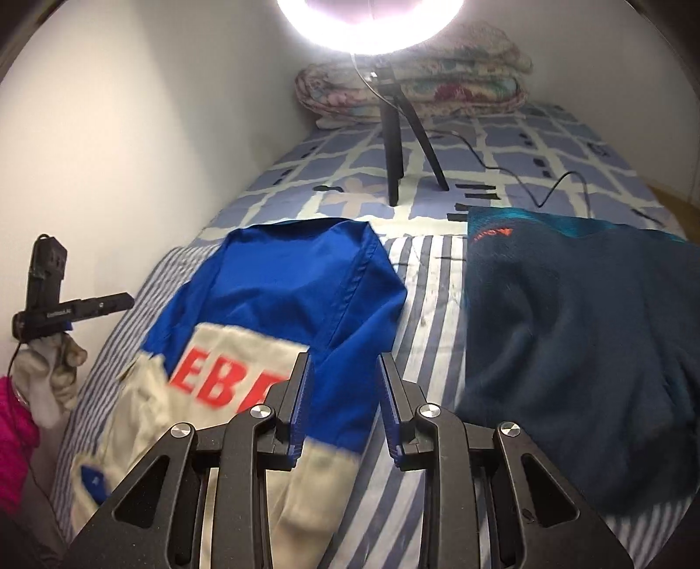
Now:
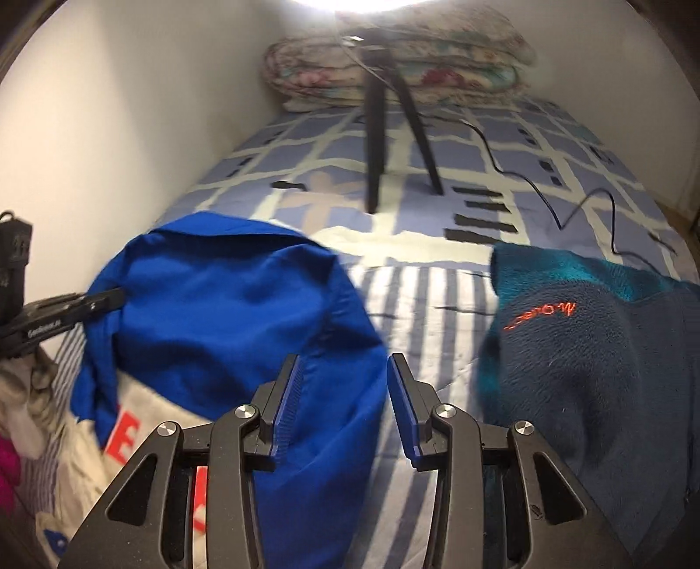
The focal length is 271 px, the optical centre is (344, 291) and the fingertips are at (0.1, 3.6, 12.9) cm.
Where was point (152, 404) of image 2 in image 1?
[222, 336]
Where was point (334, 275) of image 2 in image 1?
[365, 232]
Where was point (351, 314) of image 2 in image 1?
[378, 254]
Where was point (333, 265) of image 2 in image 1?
[365, 227]
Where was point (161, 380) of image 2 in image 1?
[231, 315]
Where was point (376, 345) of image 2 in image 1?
[395, 285]
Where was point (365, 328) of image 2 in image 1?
[387, 268]
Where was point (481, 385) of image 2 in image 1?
[466, 305]
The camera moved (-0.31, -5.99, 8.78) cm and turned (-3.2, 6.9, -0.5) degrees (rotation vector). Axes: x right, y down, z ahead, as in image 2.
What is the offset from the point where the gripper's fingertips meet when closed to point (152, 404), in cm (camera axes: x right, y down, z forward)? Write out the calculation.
Match in image 1: (222, 336)
Lens distortion: too large to triangulate
Estimated depth ≈ 16.0 cm
Right of the camera ≈ -15.0 cm
Down from the camera ≈ 8.9 cm
From the fingertips = (right, down, depth) - fingertips = (-15.0, 8.9, 16.0) - (0.1, 3.6, 12.9) = (-15.1, 5.3, 3.1) cm
Between the fingers? no
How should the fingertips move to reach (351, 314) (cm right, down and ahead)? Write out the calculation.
Match in image 1: (378, 254)
Lens distortion: small
Without the rotation = (378, 254) rotated by (3.2, -6.9, 0.5) degrees = (346, 239)
Shift in y = 239 - 314 = -75 px
Pixels from centre = 239 - 291 = -52 px
Depth = (focal length * move down - pixels from centre * move ahead) / shift = (271 * (-5.99) - (-52) * 8.78) / (-75) = (-1623.29 - (-456.56)) / (-75) = -1166.73 / (-75) = 15.6 cm
Right of the camera = (x - centre x) * depth / focal length = (351 - 344) * 15.6 / 271 = 0.4 cm
Down from the camera = (y - centre y) * depth / focal length = (314 - 291) * 15.6 / 271 = 1.3 cm
From the fingertips = (right, down, depth) - fingertips = (0.4, 1.3, 15.6) - (0.1, 3.6, 12.9) = (0.3, -2.3, 2.7) cm
Between the fingers? no
